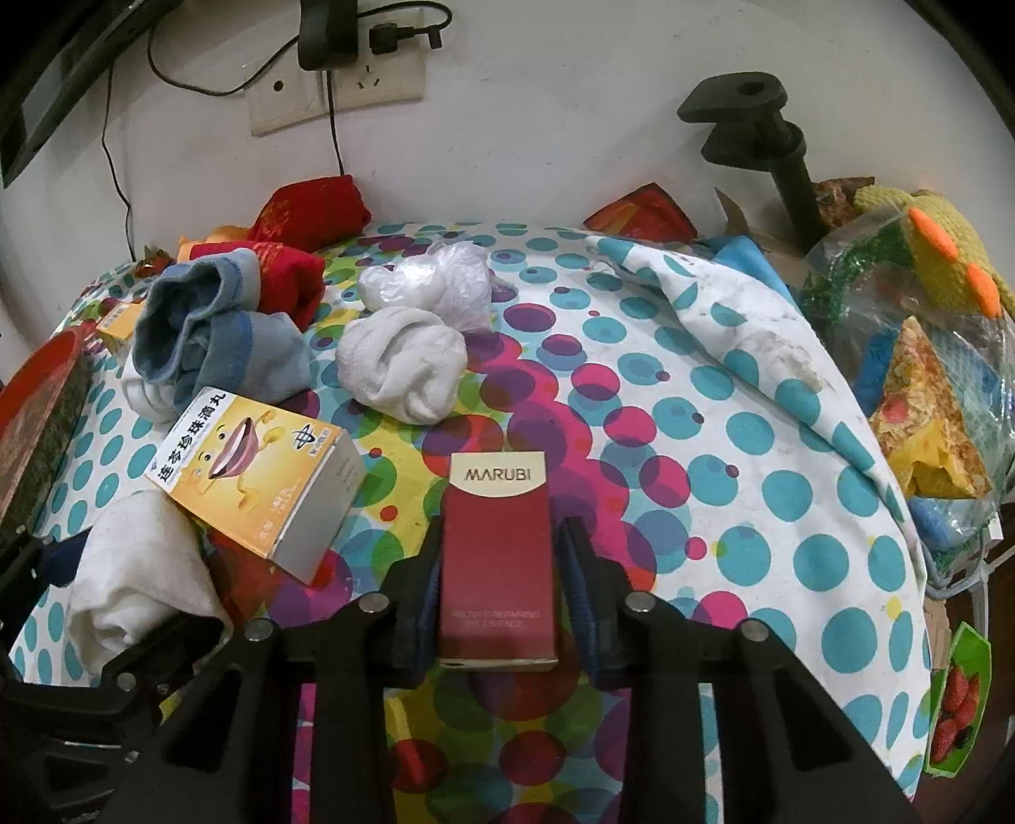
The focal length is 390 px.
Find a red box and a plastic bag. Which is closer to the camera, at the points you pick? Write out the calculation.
Red box: pixel (495, 547), depth ≈ 9.1 cm
Plastic bag: pixel (445, 281), depth ≈ 17.9 cm
Comparison: 9.1 < 17.9
Answer: red box
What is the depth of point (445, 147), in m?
0.252
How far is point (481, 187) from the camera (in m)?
0.279
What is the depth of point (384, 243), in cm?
28.1
